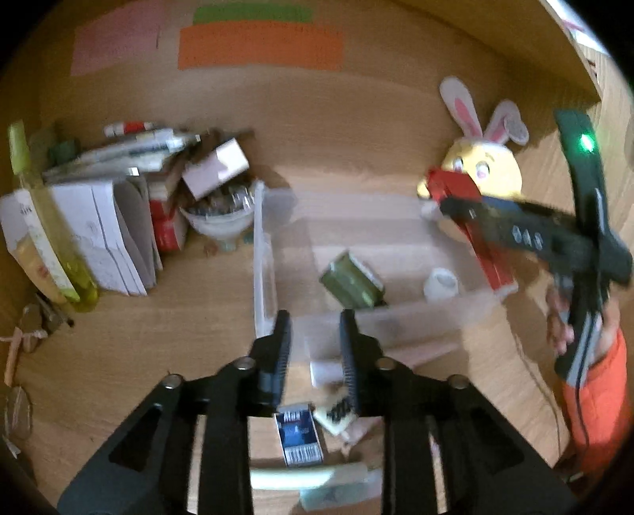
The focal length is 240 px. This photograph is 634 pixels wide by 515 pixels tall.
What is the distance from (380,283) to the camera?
0.223 meters

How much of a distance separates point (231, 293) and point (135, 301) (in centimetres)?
11.4

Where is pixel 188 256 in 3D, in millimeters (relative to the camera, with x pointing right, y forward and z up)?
(-159, 271, 0)

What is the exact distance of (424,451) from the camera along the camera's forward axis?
40 mm

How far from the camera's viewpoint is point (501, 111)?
0.272 meters

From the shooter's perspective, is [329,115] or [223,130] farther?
[329,115]

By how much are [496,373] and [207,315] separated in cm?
31.7

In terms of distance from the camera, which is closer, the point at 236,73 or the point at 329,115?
the point at 236,73

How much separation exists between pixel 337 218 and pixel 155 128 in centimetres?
26.3

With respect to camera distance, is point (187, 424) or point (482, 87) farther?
point (482, 87)

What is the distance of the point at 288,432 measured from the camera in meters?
0.144

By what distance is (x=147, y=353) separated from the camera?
17.3 cm

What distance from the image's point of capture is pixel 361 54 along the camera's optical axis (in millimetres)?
240

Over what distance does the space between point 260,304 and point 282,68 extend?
0.924 feet

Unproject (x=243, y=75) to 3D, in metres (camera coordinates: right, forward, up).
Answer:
(-0.091, 0.231, 0.225)

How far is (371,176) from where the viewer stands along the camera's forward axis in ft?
1.247

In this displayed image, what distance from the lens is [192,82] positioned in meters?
0.217

